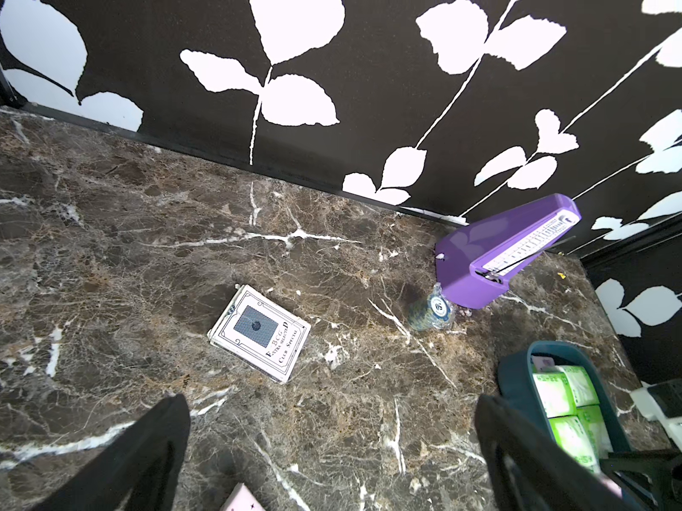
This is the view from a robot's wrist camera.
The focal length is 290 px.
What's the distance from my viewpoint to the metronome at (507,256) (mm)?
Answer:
Roughly 421 millimetres.
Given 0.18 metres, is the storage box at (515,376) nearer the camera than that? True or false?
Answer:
false
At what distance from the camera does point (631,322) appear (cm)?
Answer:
69.4 centimetres.
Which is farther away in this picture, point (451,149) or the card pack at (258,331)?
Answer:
Point (451,149) is the farther one.
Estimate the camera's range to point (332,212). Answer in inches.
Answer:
That's 18.1 inches.
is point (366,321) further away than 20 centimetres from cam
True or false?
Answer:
true
